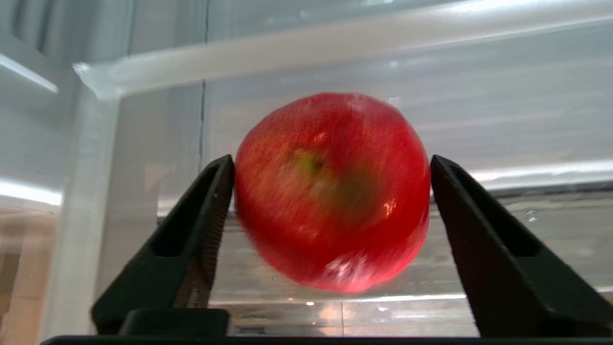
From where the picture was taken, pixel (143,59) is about 215 millimetres away.
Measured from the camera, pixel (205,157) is 256 millimetres away.
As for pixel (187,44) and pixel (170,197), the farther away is pixel (170,197).
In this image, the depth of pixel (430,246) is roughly 217 millimetres.
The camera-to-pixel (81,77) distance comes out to 220 millimetres.
